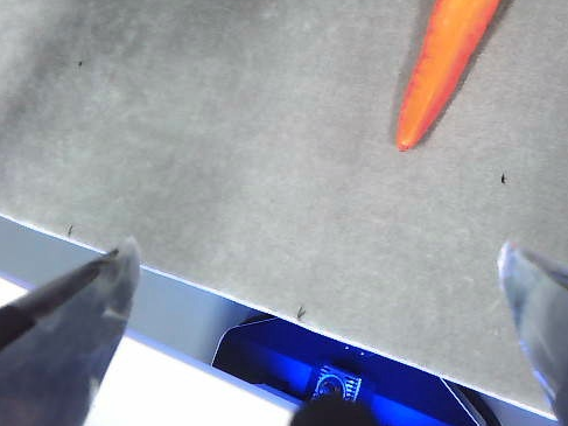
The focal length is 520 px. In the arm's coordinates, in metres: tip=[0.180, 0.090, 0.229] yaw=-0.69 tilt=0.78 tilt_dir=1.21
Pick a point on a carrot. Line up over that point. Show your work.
Carrot: at (451, 41)
Where the gripper would land: (428, 316)
Offset right in the picture ≈ 0.030 m
Offset up in the picture ≈ 0.173 m
Picture right, in the arm's axes = (cos(yaw), sin(yaw)) = (cos(-0.69), sin(-0.69)) = (0.771, -0.637)
Picture up, in the arm's axes = (-sin(yaw), cos(yaw)) = (0.637, 0.771)
Move = offset right × picture right + offset up × picture up = 0.030 × (0.771, -0.637) + 0.173 × (0.637, 0.771) = (0.133, 0.114) m
Goal = tip + move = (0.180, 0.090) + (0.133, 0.114) = (0.313, 0.204) m
Length of the move = √(0.133² + 0.114²) = 0.175 m
Already lined up (within 0.02 m)? 0.175 ≥ 0.02, so no
